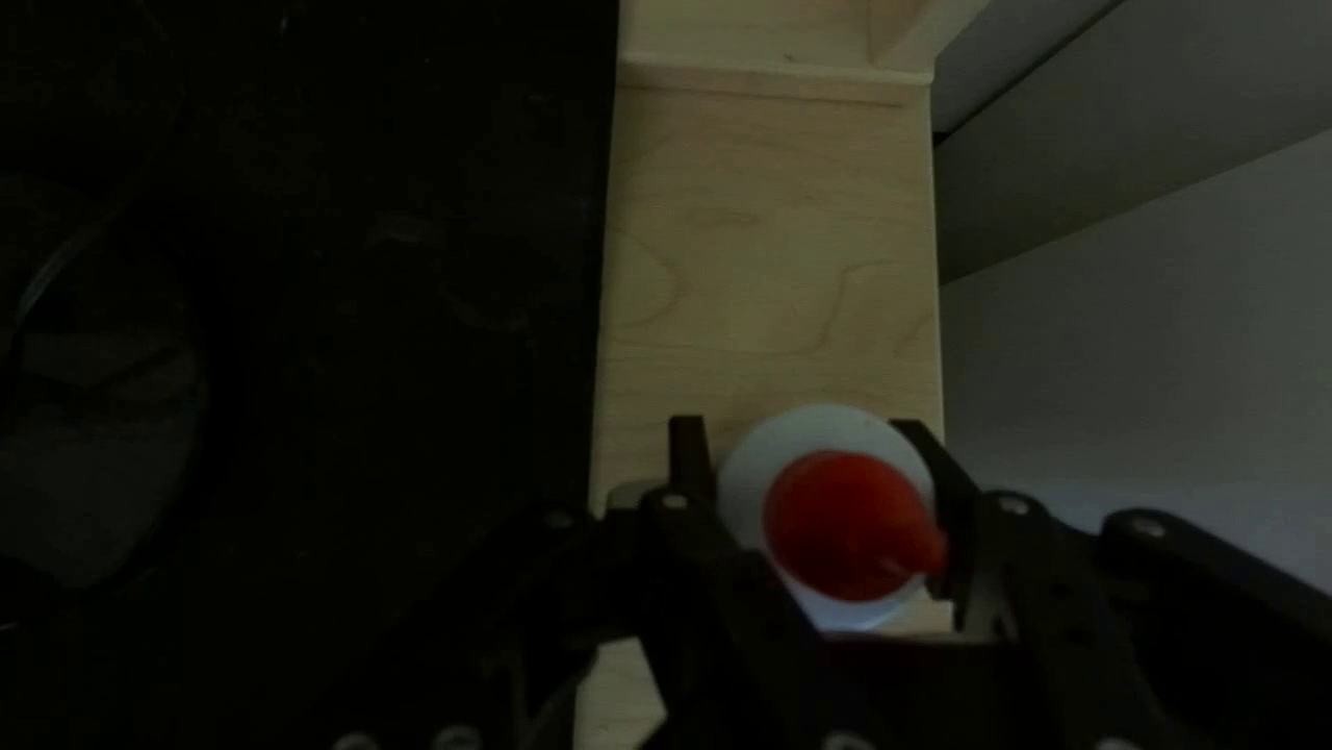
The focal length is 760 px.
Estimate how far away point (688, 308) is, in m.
0.236
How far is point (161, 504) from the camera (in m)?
0.191
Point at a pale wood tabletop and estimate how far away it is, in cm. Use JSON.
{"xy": [770, 259], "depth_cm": 24.2}
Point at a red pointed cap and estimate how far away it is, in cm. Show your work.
Location: (834, 521)
Edge pixels: (817, 453), (882, 597)
Size in the image = sqrt((882 - 817)^2 + (597 - 453)^2) = 158 px
Physical size ≈ 2.5 cm
Depth = focal length * physical size / size in the image = 760 * 2.5 / 158 = 12.0 cm
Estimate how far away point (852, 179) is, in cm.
24.9
